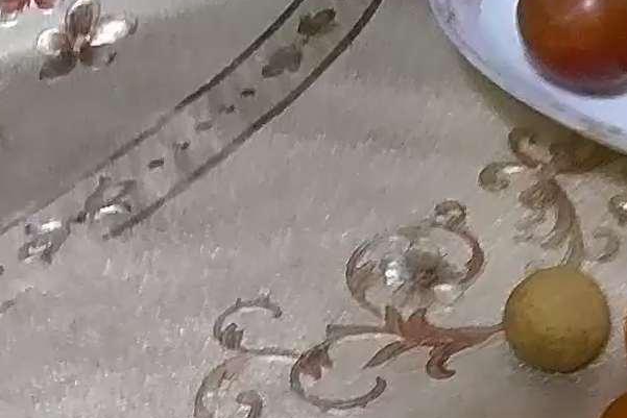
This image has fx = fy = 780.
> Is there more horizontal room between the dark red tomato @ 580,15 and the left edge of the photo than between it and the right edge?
yes
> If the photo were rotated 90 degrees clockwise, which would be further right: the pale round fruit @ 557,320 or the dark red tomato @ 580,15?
the dark red tomato
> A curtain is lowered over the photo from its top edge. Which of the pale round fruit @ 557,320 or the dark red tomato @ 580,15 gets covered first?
the dark red tomato
